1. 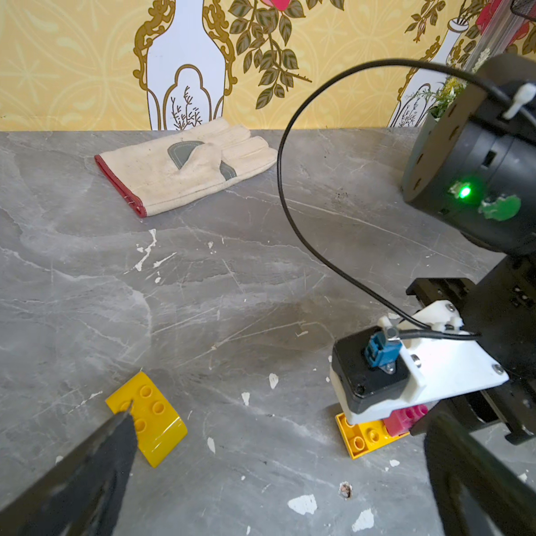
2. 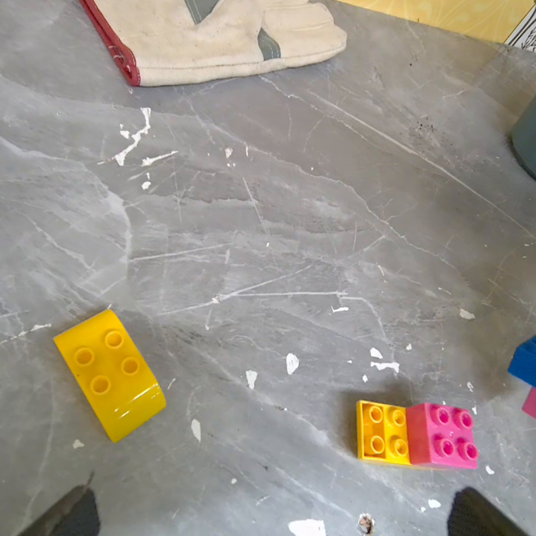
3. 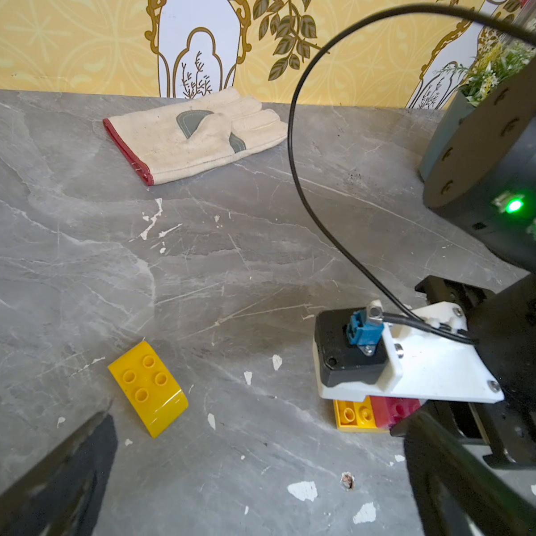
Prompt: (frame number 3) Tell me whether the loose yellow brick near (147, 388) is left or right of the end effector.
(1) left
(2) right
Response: 1

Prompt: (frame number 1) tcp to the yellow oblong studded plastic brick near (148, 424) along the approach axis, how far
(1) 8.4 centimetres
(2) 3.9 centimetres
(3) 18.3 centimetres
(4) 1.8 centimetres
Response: 1

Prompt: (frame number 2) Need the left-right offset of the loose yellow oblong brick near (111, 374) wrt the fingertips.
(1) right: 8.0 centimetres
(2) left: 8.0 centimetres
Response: 2

